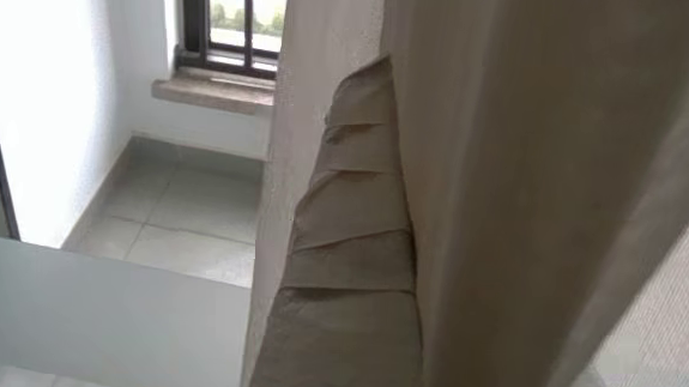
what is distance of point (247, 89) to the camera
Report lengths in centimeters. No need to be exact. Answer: 202 cm
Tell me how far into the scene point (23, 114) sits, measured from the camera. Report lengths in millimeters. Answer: 1543 mm
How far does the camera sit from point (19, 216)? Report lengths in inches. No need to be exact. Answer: 62 in
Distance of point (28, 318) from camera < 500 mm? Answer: Yes
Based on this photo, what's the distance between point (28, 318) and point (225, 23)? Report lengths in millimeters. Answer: 1811 mm
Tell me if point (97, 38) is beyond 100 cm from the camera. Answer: Yes
